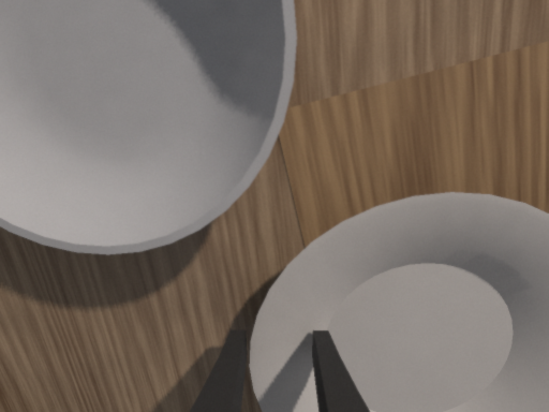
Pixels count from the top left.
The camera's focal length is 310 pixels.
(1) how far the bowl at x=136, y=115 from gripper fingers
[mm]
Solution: 103 millimeters
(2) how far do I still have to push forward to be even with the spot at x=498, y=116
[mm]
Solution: 10 millimeters
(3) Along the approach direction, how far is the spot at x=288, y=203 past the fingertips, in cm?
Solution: 1.1 centimeters
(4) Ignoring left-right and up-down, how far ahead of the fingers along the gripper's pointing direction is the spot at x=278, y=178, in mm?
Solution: 11 millimeters
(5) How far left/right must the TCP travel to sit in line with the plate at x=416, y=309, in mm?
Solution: right 57 millimeters
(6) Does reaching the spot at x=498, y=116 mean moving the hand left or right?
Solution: right
